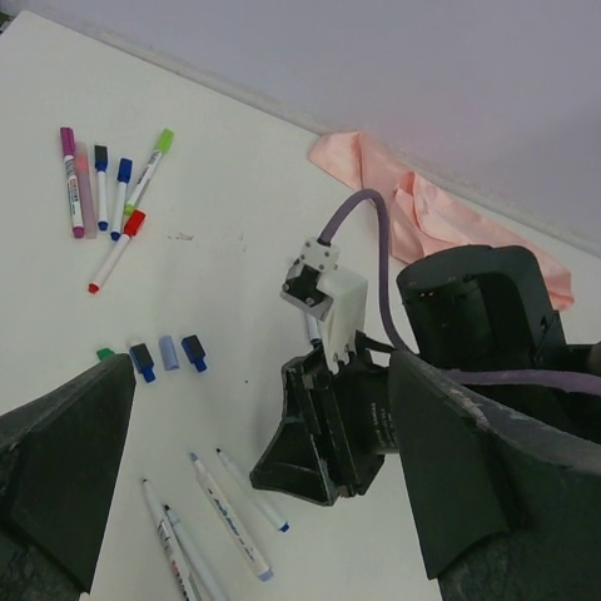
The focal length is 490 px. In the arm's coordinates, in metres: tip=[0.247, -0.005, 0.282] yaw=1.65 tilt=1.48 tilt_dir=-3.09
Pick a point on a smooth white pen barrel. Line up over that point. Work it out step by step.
Smooth white pen barrel: at (263, 503)
Going straight down, the gripper lands at: (126, 519)
Offset right in the image ≈ 0.109 m
Offset up in the image ≈ 0.018 m
Image right, in the arm's axes = (cos(yaw), sin(yaw)) = (cos(1.65), sin(1.65)) = (-0.079, 0.997)
Image up, in the arm's axes = (-sin(yaw), cos(yaw)) = (-0.997, -0.079)
Move = offset right × image right + offset up × image up = 0.109 × (-0.079, 0.997) + 0.018 × (-0.997, -0.079) = (-0.027, 0.107) m
Target = tip + move = (0.247, -0.005) + (-0.027, 0.107) = (0.220, 0.102) m
Length of the move = √((-0.027)² + 0.107²) = 0.110 m
Lined up before moving (within 0.02 m)? 0.110 ≥ 0.02, so no
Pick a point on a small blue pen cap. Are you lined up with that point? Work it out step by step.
Small blue pen cap: at (124, 172)
Going straight down, the gripper lands at: (126, 519)
Offset right in the image ≈ -0.057 m
Offset up in the image ≈ 0.337 m
Image right, in the arm's axes = (cos(yaw), sin(yaw)) = (cos(1.65), sin(1.65)) = (-0.079, 0.997)
Image up, in the arm's axes = (-sin(yaw), cos(yaw)) = (-0.997, -0.079)
Move = offset right × image right + offset up × image up = -0.057 × (-0.079, 0.997) + 0.337 × (-0.997, -0.079) = (-0.331, -0.083) m
Target = tip + move = (0.247, -0.005) + (-0.331, -0.083) = (-0.084, -0.088) m
Length of the move = √((-0.331)² + (-0.083)²) = 0.341 m
Lined up (within 0.02 m)? 0.341 ≥ 0.02, so no
